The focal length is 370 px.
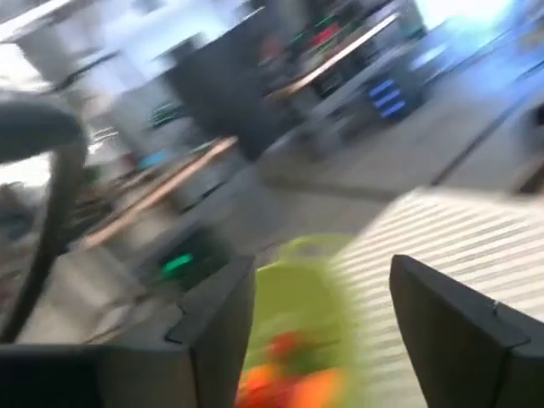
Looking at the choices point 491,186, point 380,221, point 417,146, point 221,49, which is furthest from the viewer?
point 221,49

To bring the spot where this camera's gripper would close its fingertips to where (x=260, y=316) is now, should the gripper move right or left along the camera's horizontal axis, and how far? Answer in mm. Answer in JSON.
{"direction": "left", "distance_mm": 25}

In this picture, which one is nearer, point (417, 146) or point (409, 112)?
point (417, 146)

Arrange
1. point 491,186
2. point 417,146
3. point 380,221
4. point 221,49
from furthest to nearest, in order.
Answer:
point 221,49 → point 417,146 → point 491,186 → point 380,221

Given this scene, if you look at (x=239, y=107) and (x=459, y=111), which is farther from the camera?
(x=239, y=107)

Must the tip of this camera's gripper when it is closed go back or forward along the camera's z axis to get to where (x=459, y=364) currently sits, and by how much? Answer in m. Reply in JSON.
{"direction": "back", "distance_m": 0.040}

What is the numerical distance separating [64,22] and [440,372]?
4224mm

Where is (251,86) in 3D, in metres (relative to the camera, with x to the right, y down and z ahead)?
(-0.202, -1.162, 3.669)

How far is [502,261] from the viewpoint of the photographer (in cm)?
21.8

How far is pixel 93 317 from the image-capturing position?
349.0 cm

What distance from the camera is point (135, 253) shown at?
3.090m

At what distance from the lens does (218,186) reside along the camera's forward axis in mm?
3365

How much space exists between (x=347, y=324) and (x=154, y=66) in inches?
150.47

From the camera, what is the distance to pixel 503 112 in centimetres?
255.8

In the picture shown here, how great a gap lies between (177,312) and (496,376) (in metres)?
0.057

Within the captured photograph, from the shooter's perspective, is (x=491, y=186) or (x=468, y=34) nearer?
(x=491, y=186)

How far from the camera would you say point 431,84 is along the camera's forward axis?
3700 mm

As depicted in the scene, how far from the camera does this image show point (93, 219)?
3.088 m

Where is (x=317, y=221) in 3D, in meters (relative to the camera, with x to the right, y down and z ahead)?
(0.371, 0.141, 2.930)

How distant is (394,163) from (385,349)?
2916mm

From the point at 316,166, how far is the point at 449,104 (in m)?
1.424

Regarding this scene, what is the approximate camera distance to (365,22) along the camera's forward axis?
3.624 meters

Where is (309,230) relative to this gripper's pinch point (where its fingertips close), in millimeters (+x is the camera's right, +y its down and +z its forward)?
(285, 189, 2774)

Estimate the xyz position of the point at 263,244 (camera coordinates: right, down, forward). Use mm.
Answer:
(-68, 345, 3164)

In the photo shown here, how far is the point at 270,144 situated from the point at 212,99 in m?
0.716

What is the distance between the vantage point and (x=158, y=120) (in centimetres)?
362.5

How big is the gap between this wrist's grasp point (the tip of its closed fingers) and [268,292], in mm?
141
